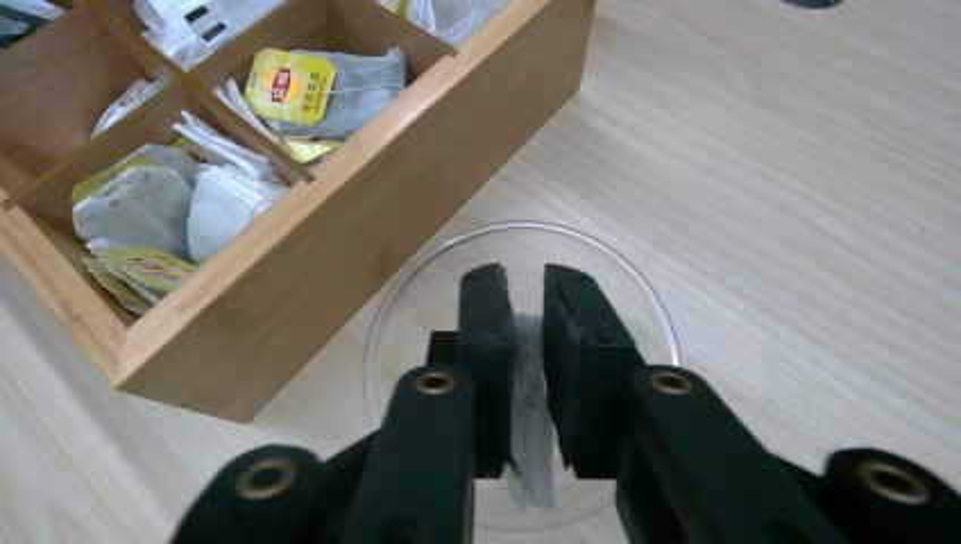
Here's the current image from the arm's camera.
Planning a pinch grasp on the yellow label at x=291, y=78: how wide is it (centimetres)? Approximately 3.1 centimetres.
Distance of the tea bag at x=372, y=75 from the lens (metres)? Roughly 0.190 metres.
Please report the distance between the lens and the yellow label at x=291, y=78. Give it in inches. Approximately 7.5 inches.
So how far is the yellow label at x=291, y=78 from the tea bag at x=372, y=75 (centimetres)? It's about 3.2 centimetres.
